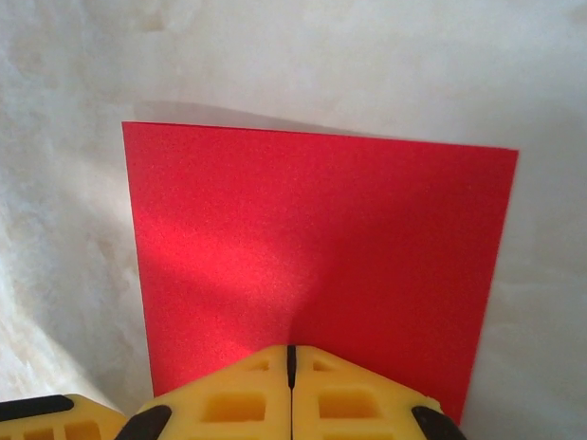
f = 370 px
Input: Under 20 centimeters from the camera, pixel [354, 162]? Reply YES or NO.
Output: YES.
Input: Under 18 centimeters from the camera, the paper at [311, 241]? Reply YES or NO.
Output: YES.
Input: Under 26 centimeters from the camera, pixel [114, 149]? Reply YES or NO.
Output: YES.
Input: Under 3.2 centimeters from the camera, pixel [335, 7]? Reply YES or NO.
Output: NO.
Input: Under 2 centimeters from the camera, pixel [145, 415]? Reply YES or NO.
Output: NO.
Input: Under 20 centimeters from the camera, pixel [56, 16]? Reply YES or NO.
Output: YES.
